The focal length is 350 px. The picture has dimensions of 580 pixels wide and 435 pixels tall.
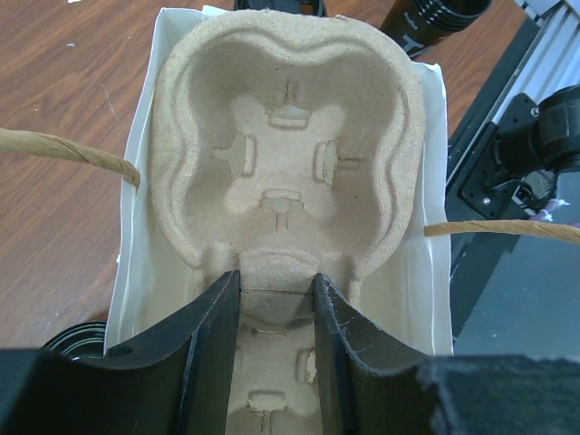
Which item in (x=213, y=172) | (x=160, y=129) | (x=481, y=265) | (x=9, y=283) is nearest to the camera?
(x=160, y=129)

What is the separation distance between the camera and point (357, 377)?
52 millimetres

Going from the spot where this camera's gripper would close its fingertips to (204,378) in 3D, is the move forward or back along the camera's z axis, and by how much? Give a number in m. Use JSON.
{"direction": "back", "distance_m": 0.064}

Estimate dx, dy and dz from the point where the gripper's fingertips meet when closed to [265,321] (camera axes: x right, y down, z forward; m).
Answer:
(-0.004, 0.018, 0.001)

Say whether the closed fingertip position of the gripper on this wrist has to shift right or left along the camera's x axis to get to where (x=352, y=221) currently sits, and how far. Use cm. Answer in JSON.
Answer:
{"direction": "right", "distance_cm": 3.3}

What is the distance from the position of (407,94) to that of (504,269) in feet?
1.420

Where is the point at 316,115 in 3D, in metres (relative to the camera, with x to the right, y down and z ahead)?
(0.010, -0.048, 0.162)

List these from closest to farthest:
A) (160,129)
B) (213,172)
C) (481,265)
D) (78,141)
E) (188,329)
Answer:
(188,329)
(160,129)
(213,172)
(78,141)
(481,265)

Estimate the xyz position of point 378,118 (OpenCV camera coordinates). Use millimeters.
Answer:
(33, -41, 142)

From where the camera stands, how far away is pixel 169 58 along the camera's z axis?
12.3 centimetres

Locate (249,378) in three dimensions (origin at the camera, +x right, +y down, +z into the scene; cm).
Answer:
(-2.2, 7.5, 16.7)

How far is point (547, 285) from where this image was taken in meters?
0.489

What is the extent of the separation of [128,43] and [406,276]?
38.8 centimetres

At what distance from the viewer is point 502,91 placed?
519 mm

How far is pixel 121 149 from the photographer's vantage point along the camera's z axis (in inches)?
14.36

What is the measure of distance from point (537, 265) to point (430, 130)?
458 millimetres

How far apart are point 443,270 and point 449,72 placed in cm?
44.6

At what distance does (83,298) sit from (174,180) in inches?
10.89

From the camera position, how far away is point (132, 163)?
124 mm

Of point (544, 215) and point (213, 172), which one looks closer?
point (213, 172)

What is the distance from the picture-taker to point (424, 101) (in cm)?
14.2

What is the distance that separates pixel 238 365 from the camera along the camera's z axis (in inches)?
6.45

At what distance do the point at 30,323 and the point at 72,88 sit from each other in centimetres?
23.5

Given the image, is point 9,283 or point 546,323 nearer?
point 9,283

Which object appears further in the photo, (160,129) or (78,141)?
(78,141)

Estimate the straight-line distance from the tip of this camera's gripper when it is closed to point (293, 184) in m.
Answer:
0.050

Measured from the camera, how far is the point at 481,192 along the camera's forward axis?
18.87 inches
